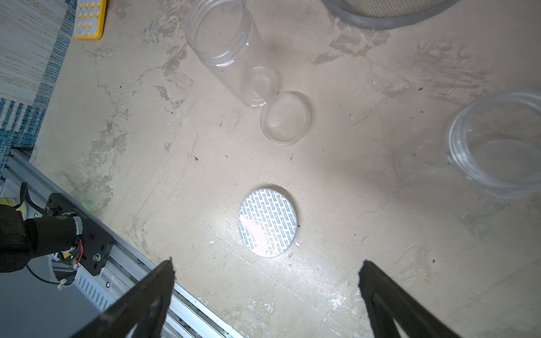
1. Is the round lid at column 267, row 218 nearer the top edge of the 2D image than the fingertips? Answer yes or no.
yes
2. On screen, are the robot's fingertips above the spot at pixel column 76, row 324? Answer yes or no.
yes
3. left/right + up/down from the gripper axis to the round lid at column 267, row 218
left 1 millimetre, down 83 millimetres
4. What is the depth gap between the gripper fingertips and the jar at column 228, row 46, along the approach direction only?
about 134 millimetres
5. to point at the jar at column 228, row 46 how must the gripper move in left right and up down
left 37 millimetres, up 102 millimetres
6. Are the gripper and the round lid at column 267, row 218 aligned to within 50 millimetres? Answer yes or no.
no
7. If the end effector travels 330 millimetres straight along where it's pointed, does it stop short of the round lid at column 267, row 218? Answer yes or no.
no
